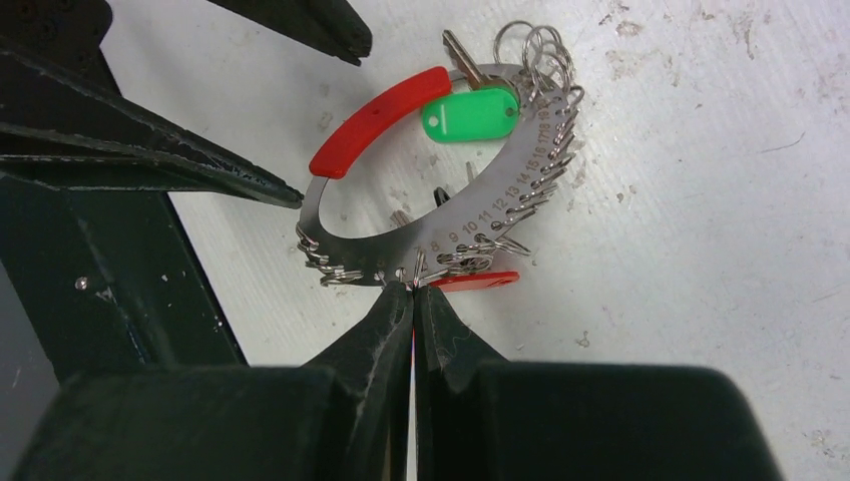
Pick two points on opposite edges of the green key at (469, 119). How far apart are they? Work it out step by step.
True size ≈ 2.3 cm
Edges: (467, 92), (472, 141)
Size in the image = √((472 - 467)² + (141 - 92)²) = 49 px
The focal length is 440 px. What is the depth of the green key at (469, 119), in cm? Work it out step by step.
Distance = focal length × true size / size in the image = 440 × 2.3 / 49 = 20.7 cm
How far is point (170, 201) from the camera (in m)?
0.26
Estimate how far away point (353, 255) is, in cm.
16.8
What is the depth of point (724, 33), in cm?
18.8
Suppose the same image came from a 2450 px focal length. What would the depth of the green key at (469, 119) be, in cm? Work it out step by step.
Distance = focal length × true size / size in the image = 2450 × 2.3 / 49 = 115.0 cm
